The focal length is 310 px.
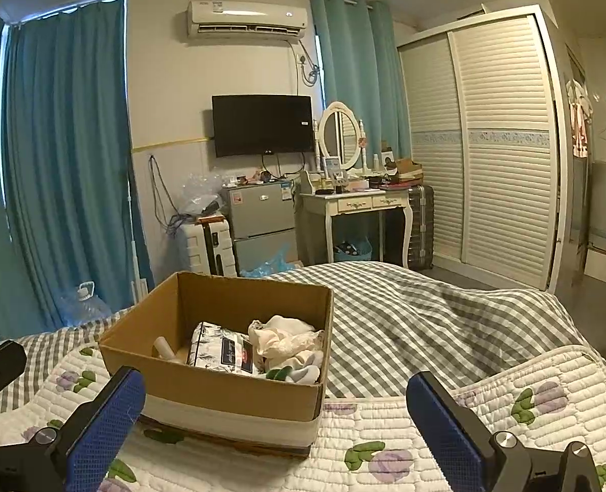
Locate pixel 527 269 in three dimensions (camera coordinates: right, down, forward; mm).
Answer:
(1585, 114, 1798)

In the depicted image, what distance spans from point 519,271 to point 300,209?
1.66 meters

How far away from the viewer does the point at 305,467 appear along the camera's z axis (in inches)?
9.96

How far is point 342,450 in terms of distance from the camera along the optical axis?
274 mm

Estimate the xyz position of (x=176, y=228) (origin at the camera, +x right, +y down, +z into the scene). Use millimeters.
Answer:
(-775, -118, 1829)

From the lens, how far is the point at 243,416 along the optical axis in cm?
24.3

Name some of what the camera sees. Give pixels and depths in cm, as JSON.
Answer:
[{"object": "cardboard box", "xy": [222, 395], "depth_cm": 23.7}, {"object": "white wardrobe", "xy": [496, 141], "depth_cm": 184.8}, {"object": "crumpled cream cloth", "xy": [283, 337], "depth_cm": 32.9}, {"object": "folded patterned cloth", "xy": [222, 347], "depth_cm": 32.6}, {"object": "checked blanket", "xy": [405, 314], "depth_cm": 47.0}]

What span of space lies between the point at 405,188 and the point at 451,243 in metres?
0.66

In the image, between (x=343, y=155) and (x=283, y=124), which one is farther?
(x=343, y=155)

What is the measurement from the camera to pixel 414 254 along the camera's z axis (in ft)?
7.98

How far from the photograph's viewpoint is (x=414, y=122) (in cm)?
255.9

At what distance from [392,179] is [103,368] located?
7.314ft

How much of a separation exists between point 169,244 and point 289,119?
4.007ft

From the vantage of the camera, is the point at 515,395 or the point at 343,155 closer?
the point at 515,395

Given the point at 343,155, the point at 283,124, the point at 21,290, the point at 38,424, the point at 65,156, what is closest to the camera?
the point at 38,424

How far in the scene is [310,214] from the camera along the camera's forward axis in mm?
2151

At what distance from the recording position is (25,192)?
1.44 meters

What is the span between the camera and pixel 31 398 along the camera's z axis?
0.907 ft
